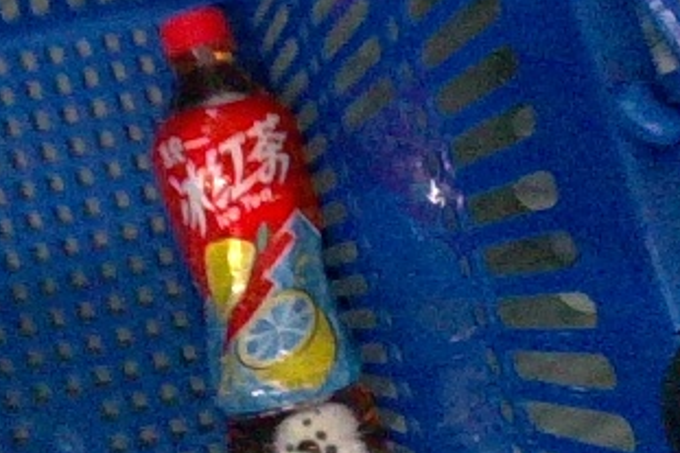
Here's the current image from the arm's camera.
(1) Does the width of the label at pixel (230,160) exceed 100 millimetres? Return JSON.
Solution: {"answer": false}
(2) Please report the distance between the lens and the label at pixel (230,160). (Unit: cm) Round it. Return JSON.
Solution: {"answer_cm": 35}
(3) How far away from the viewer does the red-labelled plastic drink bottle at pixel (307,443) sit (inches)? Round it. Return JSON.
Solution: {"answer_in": 13}
